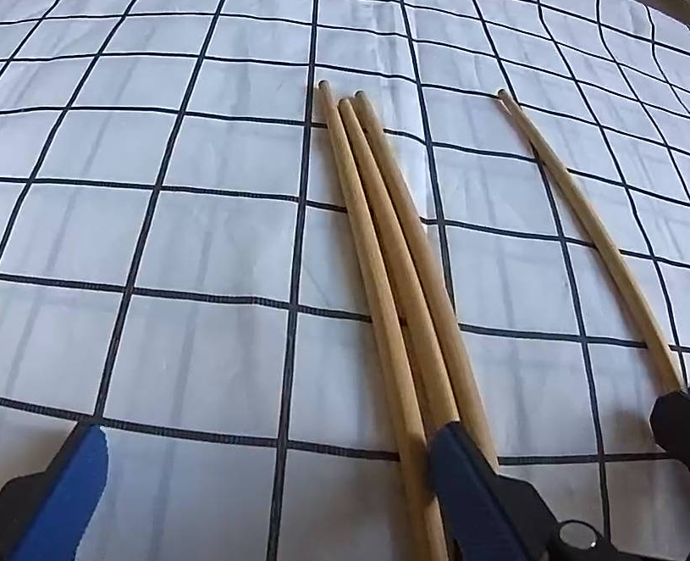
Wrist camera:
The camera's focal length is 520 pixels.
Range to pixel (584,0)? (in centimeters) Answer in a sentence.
Along the camera's viewing axis, pixel (584,0) is 28.8 cm out.

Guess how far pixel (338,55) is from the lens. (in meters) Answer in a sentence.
The camera is separated from pixel (338,55) by 0.216 m.

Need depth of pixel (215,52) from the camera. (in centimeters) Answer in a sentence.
The distance between the lens and pixel (215,52) is 20.5 cm.

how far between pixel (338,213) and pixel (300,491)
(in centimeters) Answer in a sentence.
The segment joining pixel (338,213) and pixel (300,491) has a length of 8.7 cm.

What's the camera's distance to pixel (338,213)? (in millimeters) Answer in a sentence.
The camera sees pixel (338,213) at a depth of 165 mm.

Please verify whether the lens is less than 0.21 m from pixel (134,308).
yes

